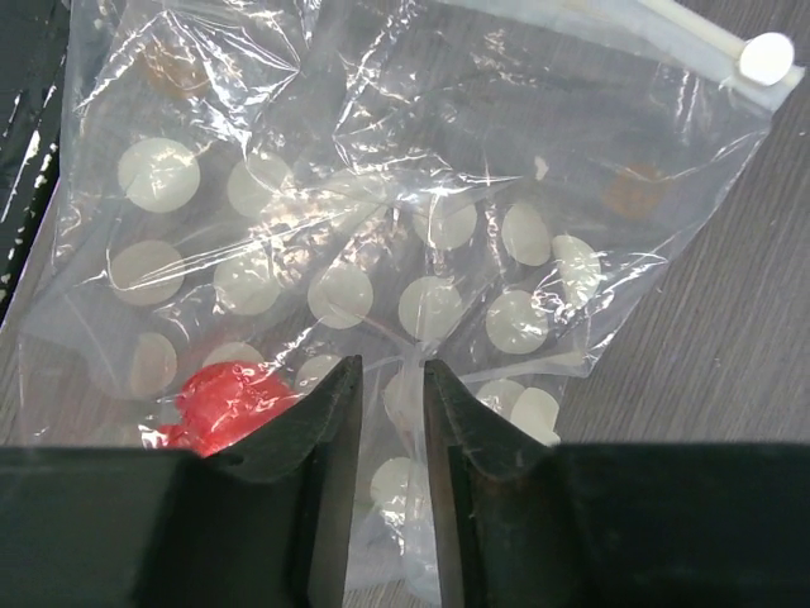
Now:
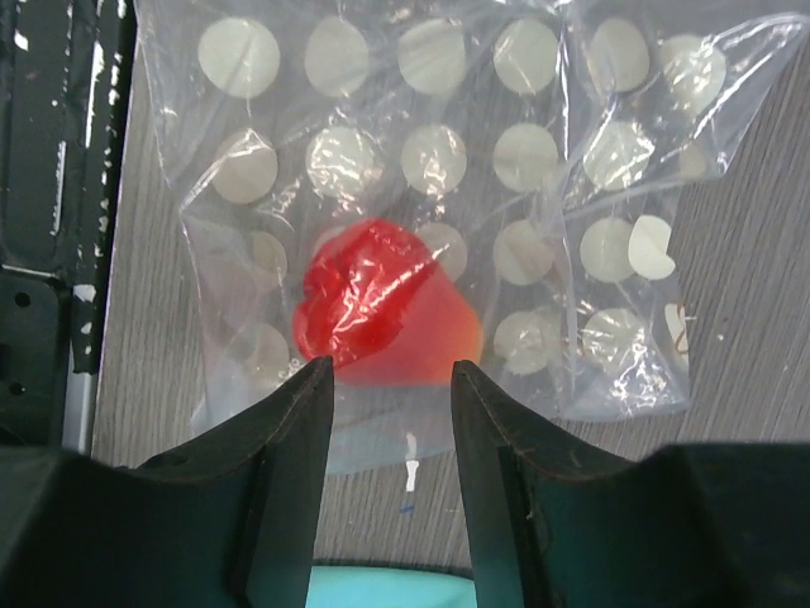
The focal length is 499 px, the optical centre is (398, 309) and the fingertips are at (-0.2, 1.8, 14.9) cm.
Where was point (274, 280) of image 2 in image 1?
[154, 386]
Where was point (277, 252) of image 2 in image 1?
[168, 355]
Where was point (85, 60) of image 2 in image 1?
[20, 145]
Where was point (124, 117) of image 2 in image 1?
[46, 201]
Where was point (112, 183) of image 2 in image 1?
[18, 258]
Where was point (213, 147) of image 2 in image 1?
[113, 252]
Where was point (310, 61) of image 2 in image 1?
[232, 188]
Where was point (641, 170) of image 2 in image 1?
[535, 342]
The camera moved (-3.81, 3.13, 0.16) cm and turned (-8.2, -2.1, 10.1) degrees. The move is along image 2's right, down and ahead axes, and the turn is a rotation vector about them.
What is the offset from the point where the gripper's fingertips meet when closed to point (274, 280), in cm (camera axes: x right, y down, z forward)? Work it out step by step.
Same point in image 1: (154, 386)
Lens distortion: small
With the camera's turn undone = (154, 386) rotated by (8.2, 2.1, -10.1) degrees = (191, 352)
Disparity in x = 191 − 274 = -83 px
Pixels from centre = 191 − 398 = -207 px
Depth = (focal length × move right − pixels from centre × move ahead) ÷ disparity = (499 × (-3.81) − (-207) × 0.16) ÷ (-83) = (-1901.19 − (-33.12)) ÷ (-83) = -1868.07 ÷ (-83) = 22.5 cm
Right of the camera = (x − centre x) × depth ÷ focal length = (274 − 398) × 22.5 ÷ 499 = -5.6 cm
Down from the camera = (y − centre y) × depth ÷ focal length = (280 − 309) × 22.5 ÷ 499 = -1.3 cm
From the fingertips = (right, down, depth) − fingertips = (-5.6, -1.3, 22.5) − (-0.2, 1.8, 14.9) = (-5.4, -3.1, 7.6) cm
If I closed now, would that point be between the fingertips? no
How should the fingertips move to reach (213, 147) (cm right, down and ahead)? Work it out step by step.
Same point in image 1: (113, 252)
Lens distortion: small
With the camera's turn undone = (113, 252) rotated by (8.2, 2.1, -10.1) degrees = (120, 230)
Disparity in x = 120 − 213 = -93 px
Pixels from centre = 120 − 398 = -278 px
Depth = (focal length × move right − pixels from centre × move ahead) ÷ disparity = (499 × (-3.81) − (-278) × 0.16) ÷ (-93) = (-1901.19 − (-44.48)) ÷ (-93) = -1856.71 ÷ (-93) = 20.0 cm
Right of the camera = (x − centre x) × depth ÷ focal length = (213 − 398) × 20.0 ÷ 499 = -7.4 cm
Down from the camera = (y − centre y) × depth ÷ focal length = (147 − 309) × 20.0 ÷ 499 = -6.5 cm
From the fingertips = (right, down, depth) − fingertips = (-7.4, -6.5, 20.0) − (-0.2, 1.8, 14.9) = (-7.2, -8.3, 5.1) cm
If I closed now, would that point be between the fingertips? no
